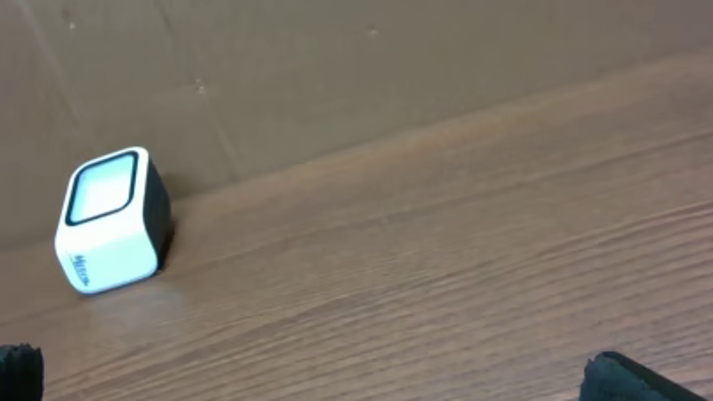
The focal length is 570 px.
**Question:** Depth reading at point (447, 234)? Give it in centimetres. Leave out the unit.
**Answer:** 45.2

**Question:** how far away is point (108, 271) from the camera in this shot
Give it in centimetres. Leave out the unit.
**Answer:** 51.6

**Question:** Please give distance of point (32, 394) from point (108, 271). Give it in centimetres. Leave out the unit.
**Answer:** 45.9

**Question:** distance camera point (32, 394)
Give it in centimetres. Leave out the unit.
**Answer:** 9.3

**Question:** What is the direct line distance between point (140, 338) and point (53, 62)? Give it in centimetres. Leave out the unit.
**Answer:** 33.2

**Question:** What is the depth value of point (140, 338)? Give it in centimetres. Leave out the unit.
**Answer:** 45.0

